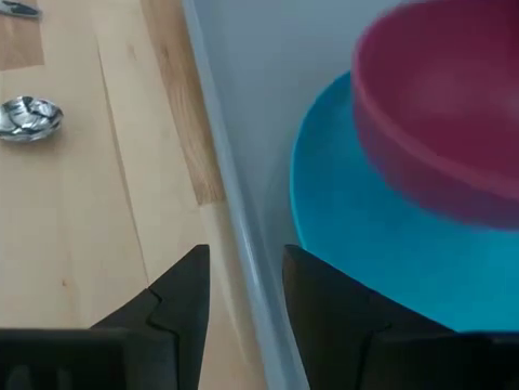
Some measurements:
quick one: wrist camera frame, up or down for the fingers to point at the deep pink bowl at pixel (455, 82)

up

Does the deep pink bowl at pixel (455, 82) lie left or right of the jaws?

right

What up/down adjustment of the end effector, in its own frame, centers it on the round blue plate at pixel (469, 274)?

down by 2.8in

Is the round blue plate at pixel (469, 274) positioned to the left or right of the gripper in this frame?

right

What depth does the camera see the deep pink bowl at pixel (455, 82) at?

8.2in

